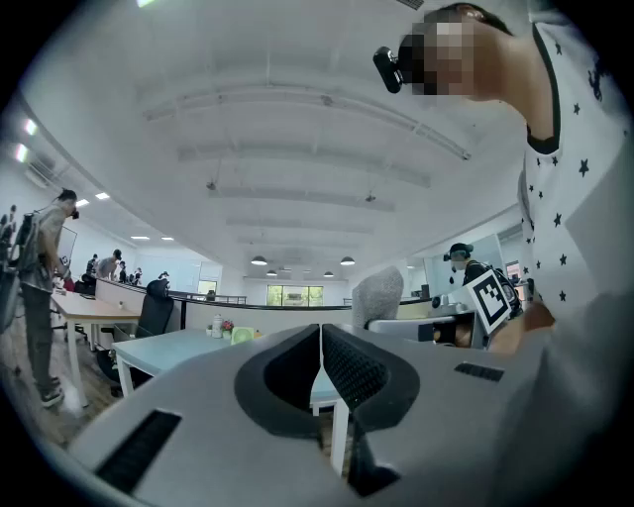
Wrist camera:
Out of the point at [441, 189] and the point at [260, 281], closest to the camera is the point at [441, 189].
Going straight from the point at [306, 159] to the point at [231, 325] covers 2.69 m.
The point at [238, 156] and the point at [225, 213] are 2.55 m apart.
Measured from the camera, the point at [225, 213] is 4.25 m away.
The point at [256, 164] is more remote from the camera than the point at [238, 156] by 0.43 m.
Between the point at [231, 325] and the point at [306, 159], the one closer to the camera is the point at [231, 325].
